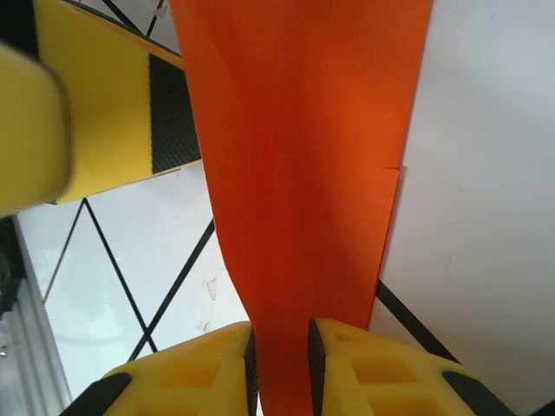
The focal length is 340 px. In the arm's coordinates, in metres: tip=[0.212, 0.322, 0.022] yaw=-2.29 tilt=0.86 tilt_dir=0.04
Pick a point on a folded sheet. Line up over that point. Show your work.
Folded sheet: at (303, 173)
Spot straight below the gripper: (302, 332)
Offset right in the image ≈ 0.004 m
Offset up in the image ≈ 0.046 m
Image right, in the arm's axes = (cos(yaw), sin(yaw)) = (cos(-2.29), sin(-2.29)) = (-0.659, -0.752)
Image up, in the arm's axes = (-sin(yaw), cos(yaw)) = (0.752, -0.659)
Move = offset right × image right + offset up × image up = 0.004 × (-0.659, -0.752) + 0.046 × (0.752, -0.659) = (0.032, -0.033) m
Target = tip + move = (0.212, 0.322) + (0.032, -0.033) = (0.244, 0.289) m
Distance to move = √(0.032² + (-0.033)²) = 0.046 m
Lined up before moving (within 0.02 m)? 0.046 ≥ 0.02, so no
